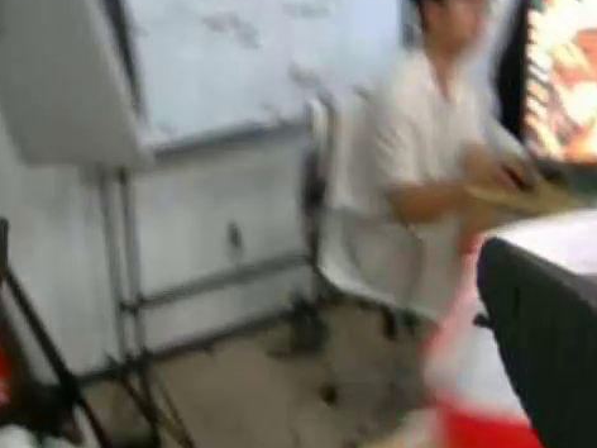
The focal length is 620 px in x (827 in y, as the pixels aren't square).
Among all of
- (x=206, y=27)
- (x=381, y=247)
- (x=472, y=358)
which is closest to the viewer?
(x=472, y=358)

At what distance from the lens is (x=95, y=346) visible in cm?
283.2

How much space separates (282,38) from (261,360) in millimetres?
1159

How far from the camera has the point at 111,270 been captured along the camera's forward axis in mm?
2823

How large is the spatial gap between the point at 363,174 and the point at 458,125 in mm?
333

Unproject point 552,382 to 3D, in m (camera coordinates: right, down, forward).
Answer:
(0.042, 0.020, 0.111)

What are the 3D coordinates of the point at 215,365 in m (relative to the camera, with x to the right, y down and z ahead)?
(-0.402, 0.510, 2.942)

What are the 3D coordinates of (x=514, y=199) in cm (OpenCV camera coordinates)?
(56.7, -4.8, 176.3)

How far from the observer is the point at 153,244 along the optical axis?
2948mm

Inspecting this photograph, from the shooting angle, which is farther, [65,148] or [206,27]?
[206,27]

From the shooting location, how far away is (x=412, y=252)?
2194mm

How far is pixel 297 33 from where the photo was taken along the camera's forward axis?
3.005m

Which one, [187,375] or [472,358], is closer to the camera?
[472,358]

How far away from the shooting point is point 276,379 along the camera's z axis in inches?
110.47

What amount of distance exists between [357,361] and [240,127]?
98.5 centimetres

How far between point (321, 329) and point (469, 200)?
1.411 metres

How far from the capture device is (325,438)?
238.4cm

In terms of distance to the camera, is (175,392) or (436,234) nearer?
(436,234)

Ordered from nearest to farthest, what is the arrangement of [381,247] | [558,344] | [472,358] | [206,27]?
1. [558,344]
2. [472,358]
3. [381,247]
4. [206,27]

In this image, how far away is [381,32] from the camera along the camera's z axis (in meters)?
3.243

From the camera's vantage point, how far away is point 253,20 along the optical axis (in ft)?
9.459

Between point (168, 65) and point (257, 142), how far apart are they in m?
0.628

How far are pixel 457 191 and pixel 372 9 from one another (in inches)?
54.77
